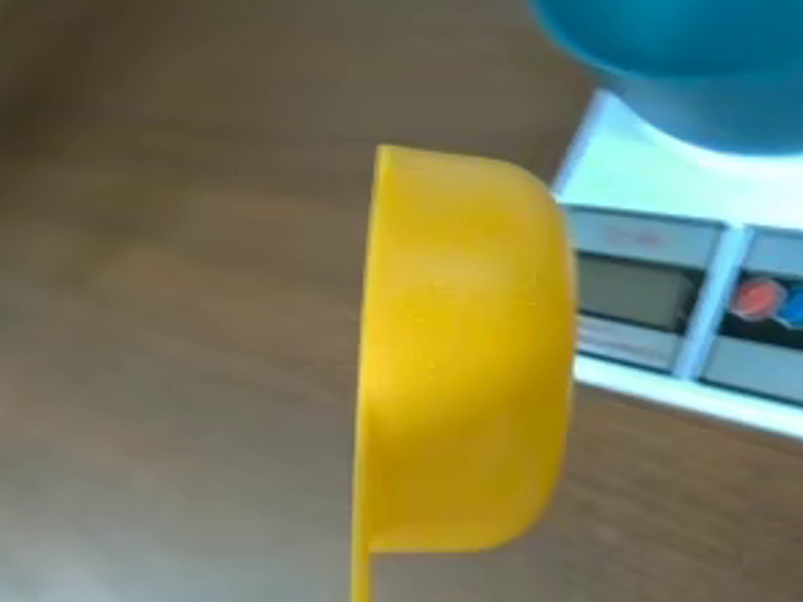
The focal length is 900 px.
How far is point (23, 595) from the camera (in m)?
0.463
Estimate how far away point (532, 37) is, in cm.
42.5
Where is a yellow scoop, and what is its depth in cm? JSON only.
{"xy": [466, 317], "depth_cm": 10.9}
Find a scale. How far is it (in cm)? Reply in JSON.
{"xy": [796, 279], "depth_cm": 28.2}
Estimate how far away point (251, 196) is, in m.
0.496
